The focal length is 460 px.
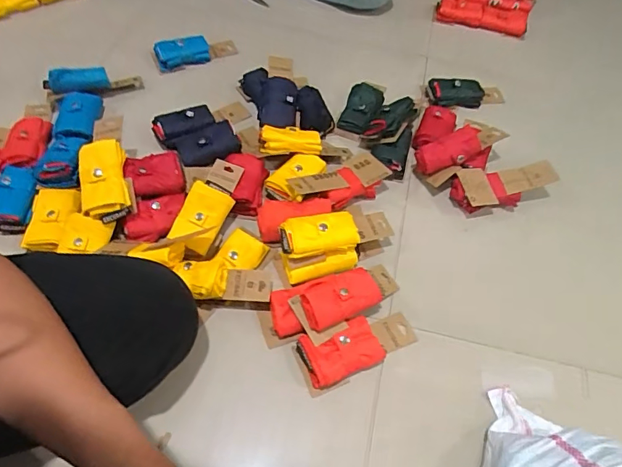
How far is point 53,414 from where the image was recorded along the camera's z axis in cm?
34.5

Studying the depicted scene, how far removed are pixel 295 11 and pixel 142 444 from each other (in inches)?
35.76

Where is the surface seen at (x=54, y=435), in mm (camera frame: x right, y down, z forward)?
(-191, 151, 347)

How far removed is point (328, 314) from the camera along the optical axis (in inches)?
22.77

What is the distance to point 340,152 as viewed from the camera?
0.764 metres

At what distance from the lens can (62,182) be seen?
652 millimetres

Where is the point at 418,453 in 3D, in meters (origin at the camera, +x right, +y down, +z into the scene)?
(0.127, 0.260, 0.543)

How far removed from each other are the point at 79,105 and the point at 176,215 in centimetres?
25.9

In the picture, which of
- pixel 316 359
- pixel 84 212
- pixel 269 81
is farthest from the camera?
pixel 269 81

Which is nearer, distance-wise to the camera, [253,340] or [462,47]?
[253,340]

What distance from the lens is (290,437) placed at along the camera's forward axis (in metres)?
0.534

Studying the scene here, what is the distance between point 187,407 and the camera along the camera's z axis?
540mm

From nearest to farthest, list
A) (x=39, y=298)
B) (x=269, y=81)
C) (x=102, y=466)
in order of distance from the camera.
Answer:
(x=102, y=466) < (x=39, y=298) < (x=269, y=81)

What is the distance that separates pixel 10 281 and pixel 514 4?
1.108 meters

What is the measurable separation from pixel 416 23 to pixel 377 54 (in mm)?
99

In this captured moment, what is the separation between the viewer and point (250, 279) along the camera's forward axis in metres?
0.610

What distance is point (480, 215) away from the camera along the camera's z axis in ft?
2.395

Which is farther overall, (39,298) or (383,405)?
(383,405)

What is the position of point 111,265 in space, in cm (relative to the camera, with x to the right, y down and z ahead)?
(-21.2, 3.4, 49.7)

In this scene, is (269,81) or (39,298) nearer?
(39,298)

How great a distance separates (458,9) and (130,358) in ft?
3.183

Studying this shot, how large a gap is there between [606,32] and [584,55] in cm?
12.2

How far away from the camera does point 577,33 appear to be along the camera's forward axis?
1.038 m
